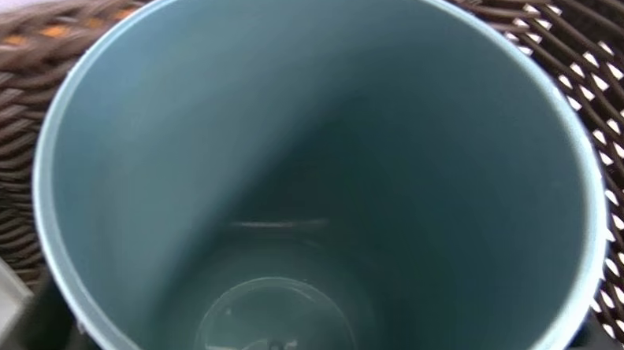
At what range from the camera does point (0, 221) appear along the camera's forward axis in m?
0.164

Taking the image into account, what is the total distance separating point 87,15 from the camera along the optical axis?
0.430 feet

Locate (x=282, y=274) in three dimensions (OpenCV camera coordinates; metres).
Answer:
(-0.010, 0.033, 0.168)

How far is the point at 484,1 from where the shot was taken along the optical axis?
0.186m

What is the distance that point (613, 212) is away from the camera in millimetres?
197

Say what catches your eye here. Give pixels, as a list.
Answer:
- round blue plastic cup (321, 217)

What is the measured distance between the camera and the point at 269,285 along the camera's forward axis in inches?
6.59

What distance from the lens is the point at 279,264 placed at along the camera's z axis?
168 millimetres

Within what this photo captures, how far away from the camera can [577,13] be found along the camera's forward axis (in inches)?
7.45

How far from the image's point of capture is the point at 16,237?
17.4 centimetres
